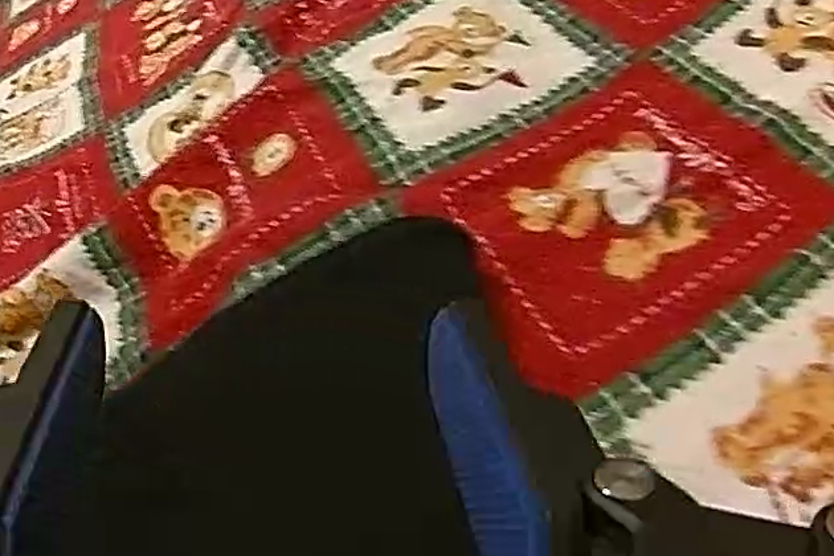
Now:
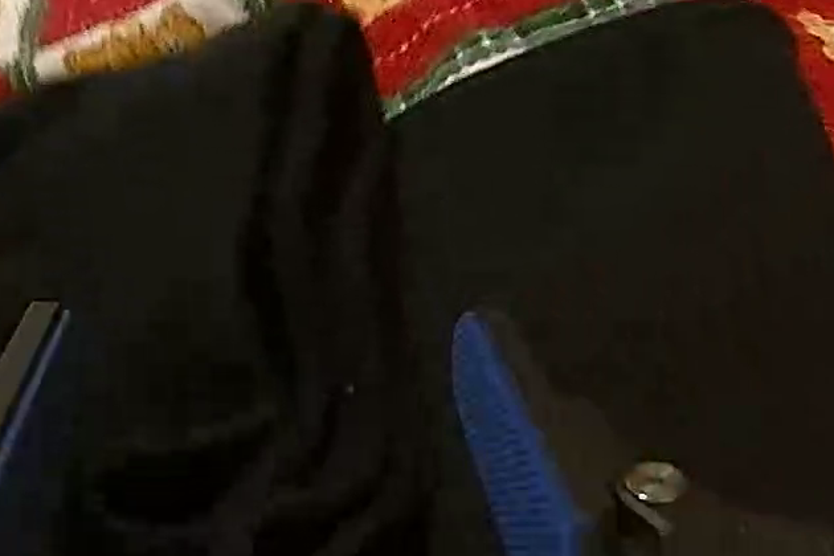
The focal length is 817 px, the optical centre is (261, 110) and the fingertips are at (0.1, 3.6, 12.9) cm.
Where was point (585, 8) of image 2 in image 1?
[329, 232]
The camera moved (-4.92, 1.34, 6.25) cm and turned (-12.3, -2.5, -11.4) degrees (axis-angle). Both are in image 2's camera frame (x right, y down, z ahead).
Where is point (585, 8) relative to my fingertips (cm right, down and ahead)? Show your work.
Same point in image 1: (329, 232)
Lens distortion: too large to triangulate
Depth by eye ≈ 18.6 cm
Right of the camera ≈ 7.9 cm
Down from the camera ≈ -2.5 cm
Offset = (right, down, depth) - fingertips = (7.9, -2.5, 18.6) - (0.1, 3.6, 12.9) = (7.8, -6.1, 5.7) cm
Is that point where the fingertips would close? no
